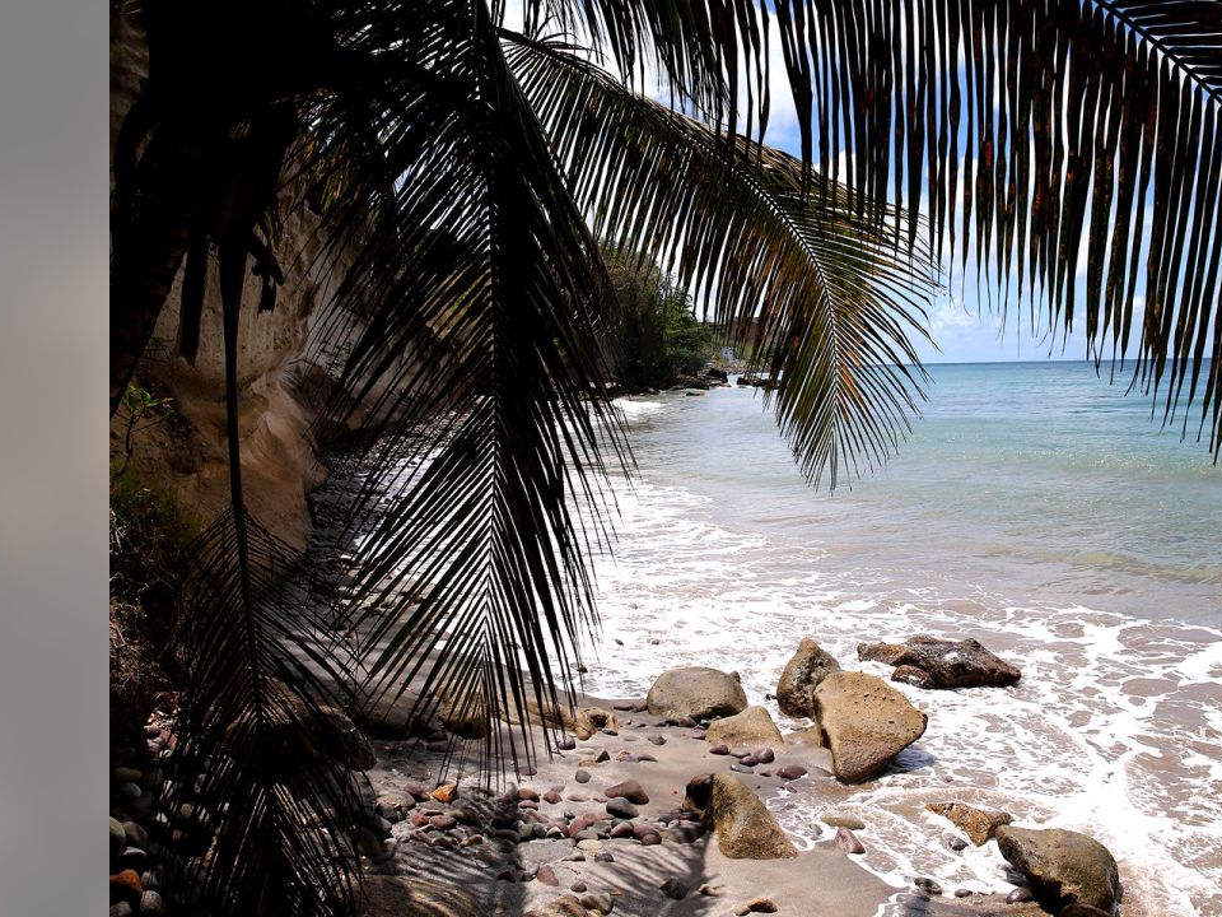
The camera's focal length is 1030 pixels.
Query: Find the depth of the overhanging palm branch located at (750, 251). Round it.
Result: around 15 ft
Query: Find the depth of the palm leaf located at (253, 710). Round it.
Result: around 9 ft
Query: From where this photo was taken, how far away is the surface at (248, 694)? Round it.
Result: around 9 ft
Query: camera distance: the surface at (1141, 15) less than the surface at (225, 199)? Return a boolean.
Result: true
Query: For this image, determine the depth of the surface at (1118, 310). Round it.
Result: around 6 ft
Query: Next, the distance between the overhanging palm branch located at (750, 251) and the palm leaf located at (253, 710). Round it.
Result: around 9 ft
